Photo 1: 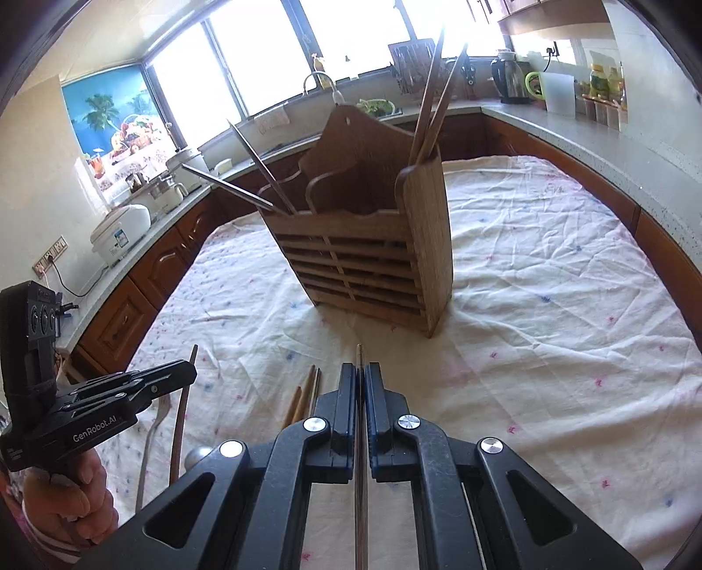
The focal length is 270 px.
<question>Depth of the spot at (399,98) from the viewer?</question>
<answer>122.8 cm.</answer>
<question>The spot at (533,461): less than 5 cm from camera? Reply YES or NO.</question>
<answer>NO.</answer>
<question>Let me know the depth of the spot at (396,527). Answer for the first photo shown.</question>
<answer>12.4 cm.</answer>
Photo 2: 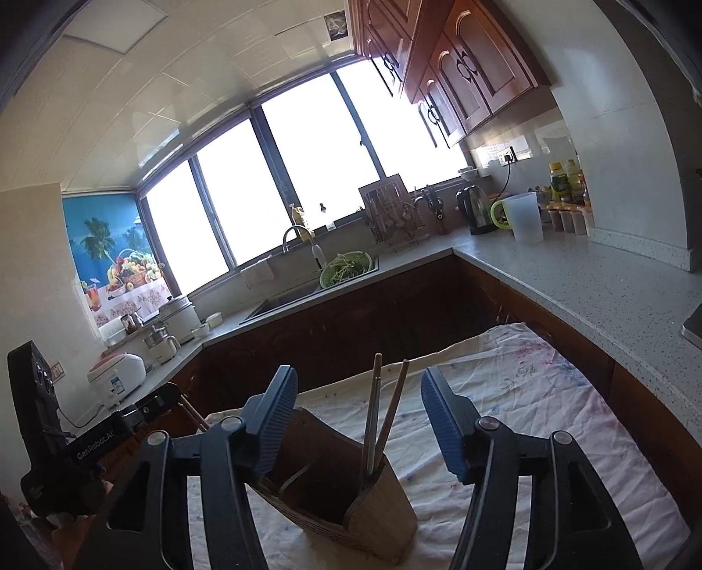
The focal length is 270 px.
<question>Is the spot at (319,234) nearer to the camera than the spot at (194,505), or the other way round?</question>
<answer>The spot at (194,505).</answer>
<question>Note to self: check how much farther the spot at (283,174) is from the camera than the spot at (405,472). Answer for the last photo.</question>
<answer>146.1 cm.</answer>
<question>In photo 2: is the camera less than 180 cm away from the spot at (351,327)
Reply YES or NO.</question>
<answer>YES.</answer>
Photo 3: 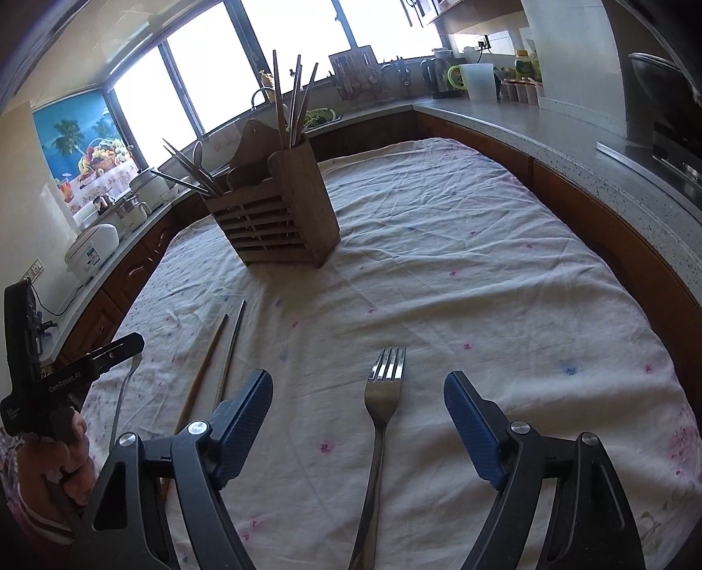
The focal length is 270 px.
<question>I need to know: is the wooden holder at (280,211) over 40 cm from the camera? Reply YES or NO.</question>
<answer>NO.</answer>
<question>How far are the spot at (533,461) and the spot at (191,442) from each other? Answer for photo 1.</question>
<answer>29.6 cm.</answer>
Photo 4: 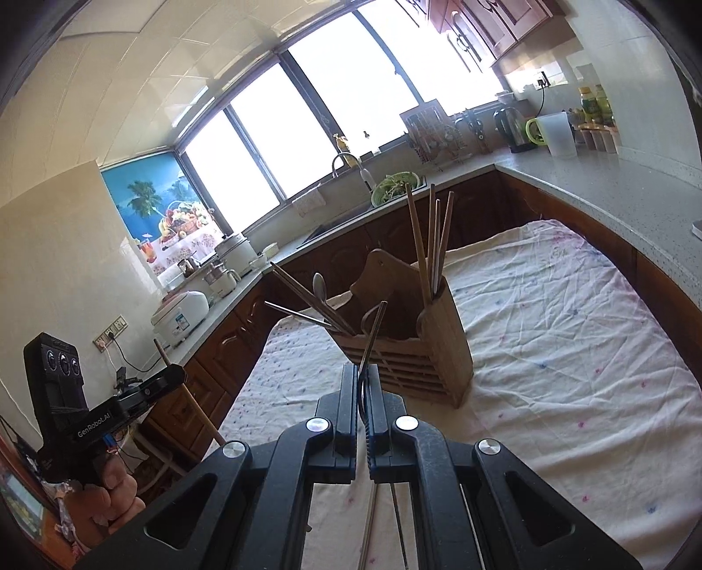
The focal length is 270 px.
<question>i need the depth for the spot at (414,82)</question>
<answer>138.4 cm.</answer>
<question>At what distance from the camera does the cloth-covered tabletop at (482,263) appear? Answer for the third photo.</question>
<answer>22.9 cm.</answer>
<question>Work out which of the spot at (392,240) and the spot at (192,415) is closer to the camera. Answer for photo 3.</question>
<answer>The spot at (192,415).</answer>
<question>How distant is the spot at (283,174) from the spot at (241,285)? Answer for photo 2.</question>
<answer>85.6 cm.</answer>
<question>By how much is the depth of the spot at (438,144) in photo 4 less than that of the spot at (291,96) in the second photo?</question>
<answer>26.8 cm.</answer>
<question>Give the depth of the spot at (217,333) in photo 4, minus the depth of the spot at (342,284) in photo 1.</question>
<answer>95.0 cm.</answer>
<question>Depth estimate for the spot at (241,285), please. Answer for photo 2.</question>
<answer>183.3 cm.</answer>
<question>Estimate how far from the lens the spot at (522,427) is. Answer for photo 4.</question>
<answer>21.8 cm.</answer>
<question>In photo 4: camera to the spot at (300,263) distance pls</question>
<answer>150.0 cm.</answer>
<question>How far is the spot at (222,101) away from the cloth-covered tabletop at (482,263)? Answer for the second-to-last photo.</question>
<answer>222.7 cm.</answer>
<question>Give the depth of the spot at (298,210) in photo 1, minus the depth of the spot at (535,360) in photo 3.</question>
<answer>8.0 cm.</answer>
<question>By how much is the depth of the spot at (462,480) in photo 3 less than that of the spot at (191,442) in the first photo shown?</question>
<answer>9.2 cm.</answer>
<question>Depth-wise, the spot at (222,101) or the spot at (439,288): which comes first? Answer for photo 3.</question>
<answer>The spot at (439,288).</answer>
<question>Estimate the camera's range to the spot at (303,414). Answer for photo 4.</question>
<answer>41.4 cm.</answer>
